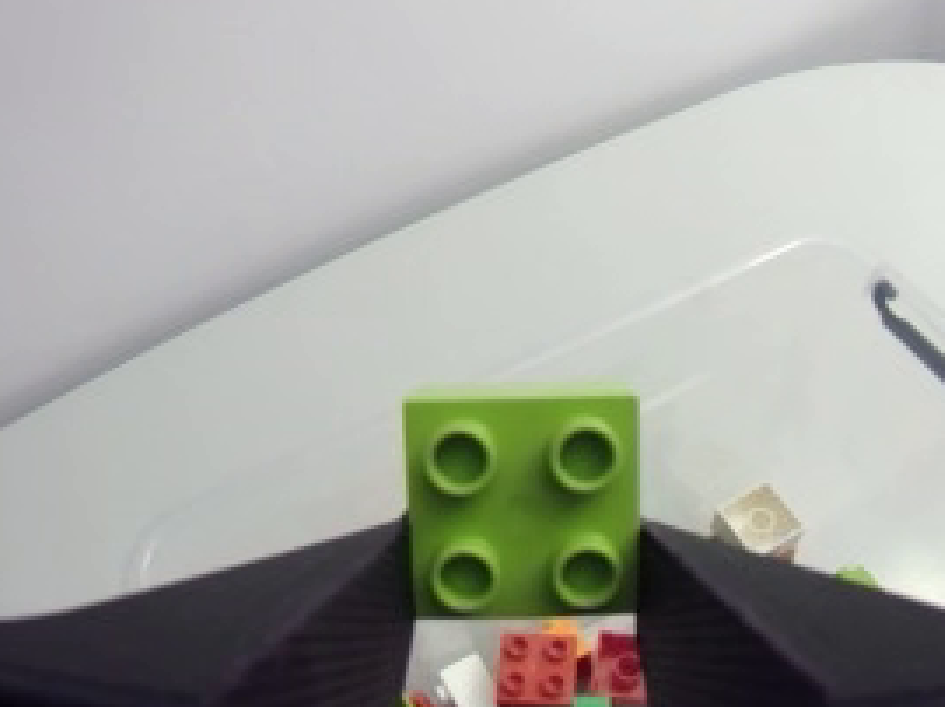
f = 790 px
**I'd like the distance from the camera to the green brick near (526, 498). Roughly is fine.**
10 cm or so.

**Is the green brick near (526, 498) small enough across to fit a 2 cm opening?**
Nope

